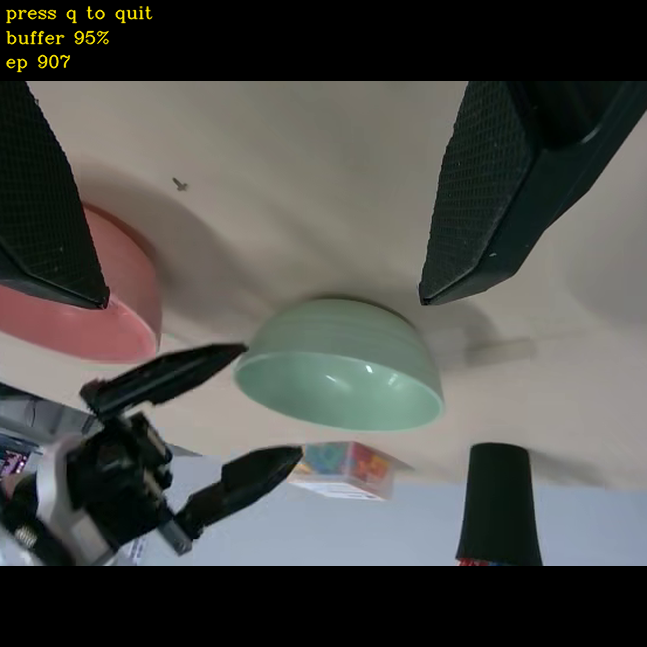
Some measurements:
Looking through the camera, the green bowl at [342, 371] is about 36 cm away.
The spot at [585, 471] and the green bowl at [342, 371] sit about 38 cm from each other.
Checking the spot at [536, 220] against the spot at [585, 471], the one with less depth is the spot at [536, 220].
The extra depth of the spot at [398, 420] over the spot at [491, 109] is 27 cm.
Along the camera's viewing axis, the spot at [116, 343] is 31 cm out.
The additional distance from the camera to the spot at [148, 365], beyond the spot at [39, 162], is 15 cm.
